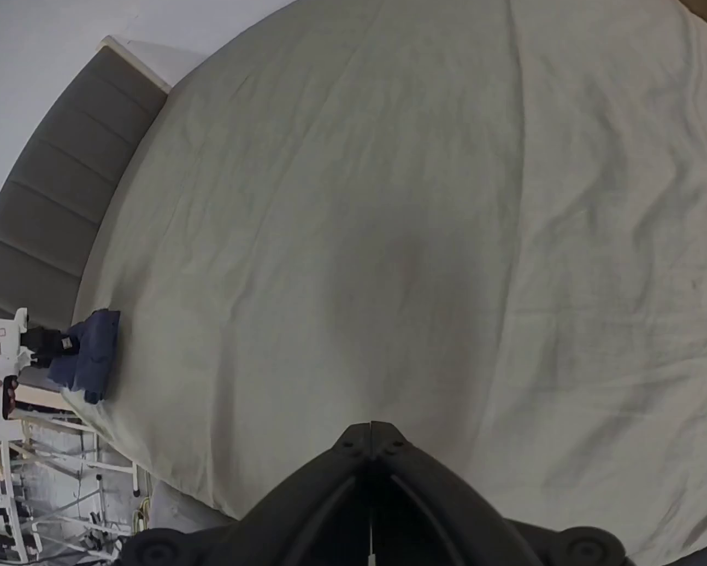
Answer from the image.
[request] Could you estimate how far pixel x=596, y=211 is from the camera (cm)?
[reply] Roughly 17.8 cm.
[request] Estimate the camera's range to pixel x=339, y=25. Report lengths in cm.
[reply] Its depth is about 45.7 cm.
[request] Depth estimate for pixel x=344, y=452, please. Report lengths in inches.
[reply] 3.3 in, roughly.
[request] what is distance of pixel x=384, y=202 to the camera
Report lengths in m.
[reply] It's 0.261 m away.
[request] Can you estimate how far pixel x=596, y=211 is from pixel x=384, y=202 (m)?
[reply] Somewhere around 0.173 m.
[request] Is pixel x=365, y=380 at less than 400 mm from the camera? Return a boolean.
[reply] true
